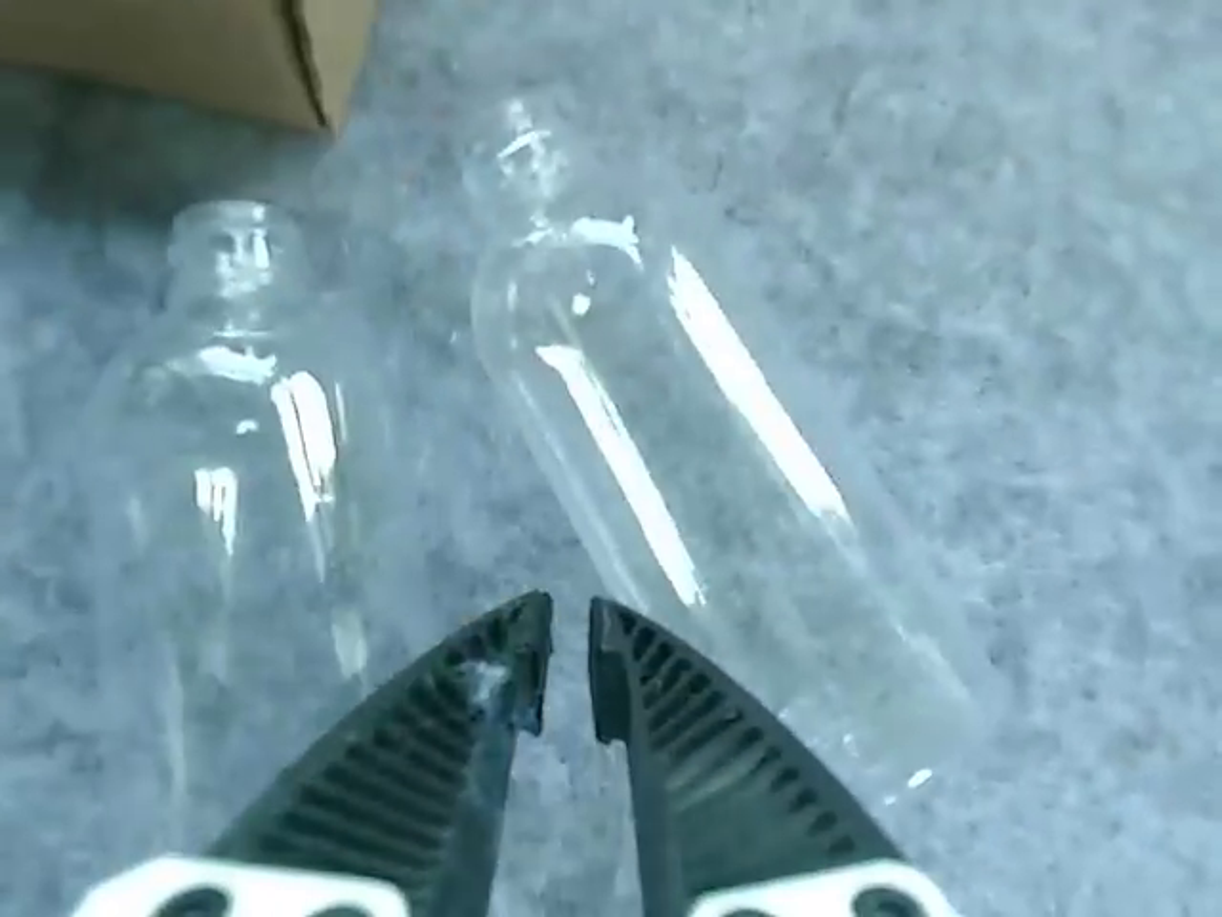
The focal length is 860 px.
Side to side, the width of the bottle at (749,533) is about 1.7 in.
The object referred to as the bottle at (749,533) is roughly 4.6 in long.
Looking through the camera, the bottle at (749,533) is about 5.8 in away.
